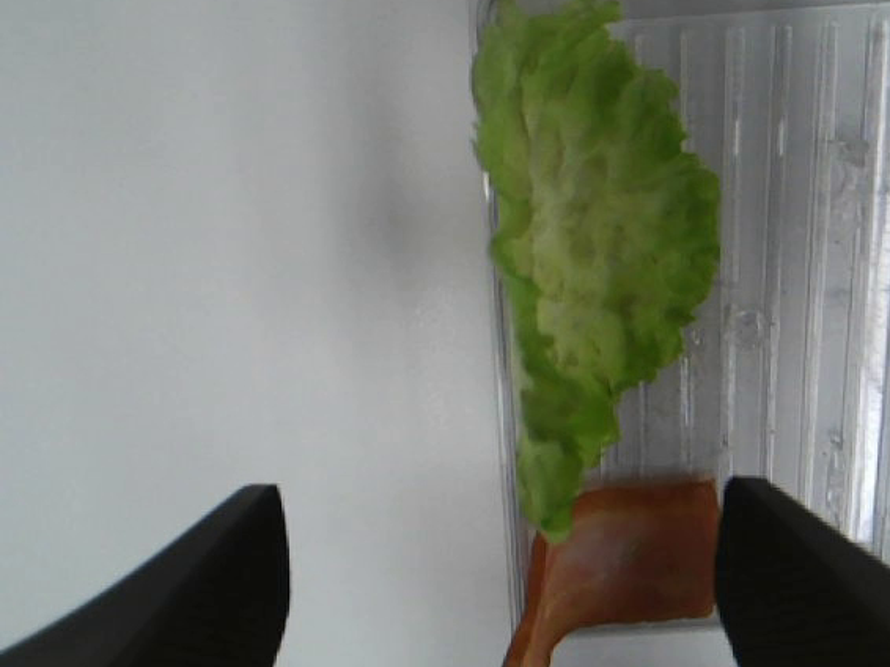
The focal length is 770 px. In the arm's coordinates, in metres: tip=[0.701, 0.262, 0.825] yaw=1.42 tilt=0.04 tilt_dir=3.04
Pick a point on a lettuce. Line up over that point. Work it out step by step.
Lettuce: pixel (606, 249)
Spot straight below the gripper: (495, 338)
Gap right in the image ≈ 0.026 m
Gap up in the image ≈ 0.028 m
Image right, in the arm's axes = (cos(yaw), sin(yaw)) = (cos(1.42), sin(1.42)) = (0.150, 0.989)
Image up, in the arm's axes = (-sin(yaw), cos(yaw)) = (-0.989, 0.150)
Move = gap right × image right + gap up × image up = 0.026 × (0.150, 0.989) + 0.028 × (-0.989, 0.150) = (-0.024, 0.030) m
New position = tip + move = (0.701, 0.262) + (-0.024, 0.030) = (0.677, 0.292) m
Length of the move = √((-0.024)² + 0.030²) = 0.038 m
Lined up already (within 0.02 m)? 0.038 ≥ 0.02, so no
